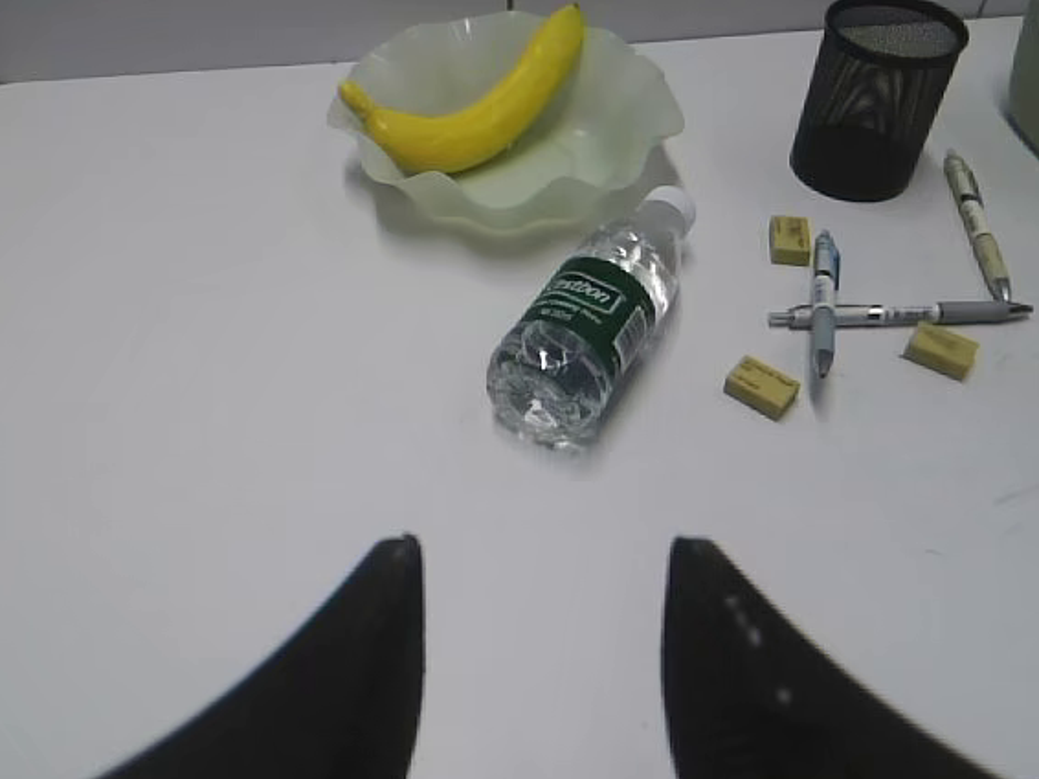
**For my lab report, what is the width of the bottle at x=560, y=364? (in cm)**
5.7cm

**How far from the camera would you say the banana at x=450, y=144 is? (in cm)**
57.2cm

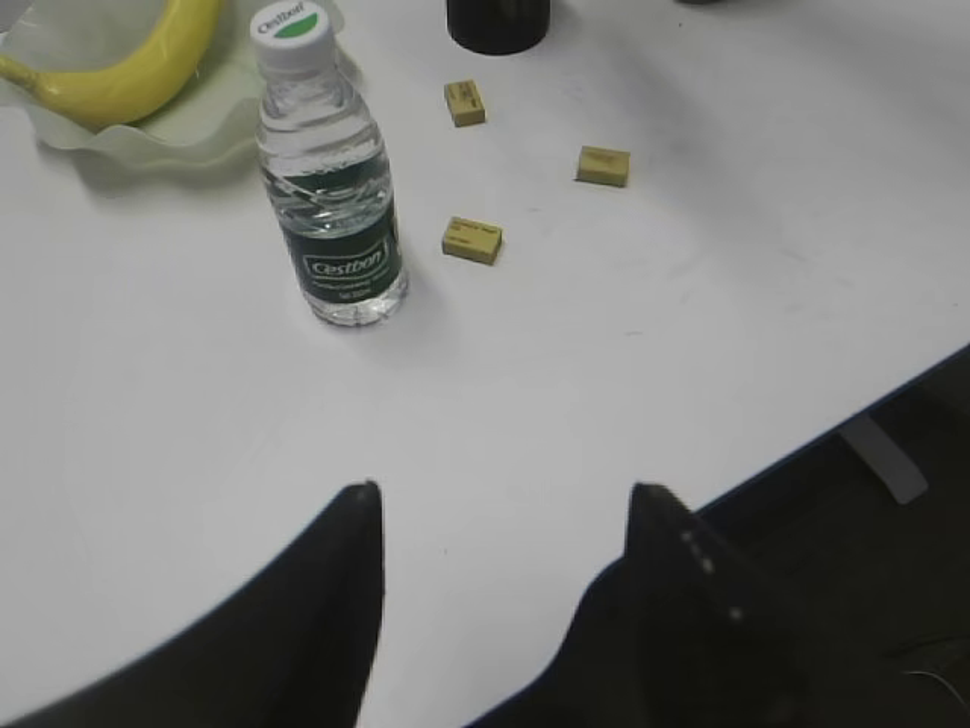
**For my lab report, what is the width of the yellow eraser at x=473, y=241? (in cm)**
3.3cm

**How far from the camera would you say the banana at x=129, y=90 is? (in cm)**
48.6cm

